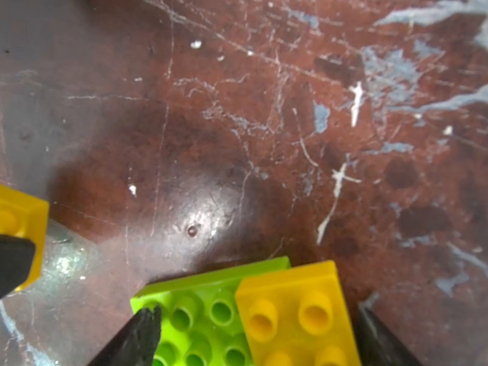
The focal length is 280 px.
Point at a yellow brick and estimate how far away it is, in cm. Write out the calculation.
Location: (291, 306)
Edge pixels: (249, 345), (349, 320)
Size in pixels = √((349 - 249)² + (345 - 320)²) = 103 px
Actual size ≈ 3.1 cm
Depth = focal length · actual size / size in pixels = 280 · 3.1 / 103 = 8.4 cm
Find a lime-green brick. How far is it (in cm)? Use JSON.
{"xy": [201, 340], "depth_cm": 9.7}
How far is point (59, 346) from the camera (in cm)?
13.3
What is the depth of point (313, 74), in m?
0.090
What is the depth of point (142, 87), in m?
0.105
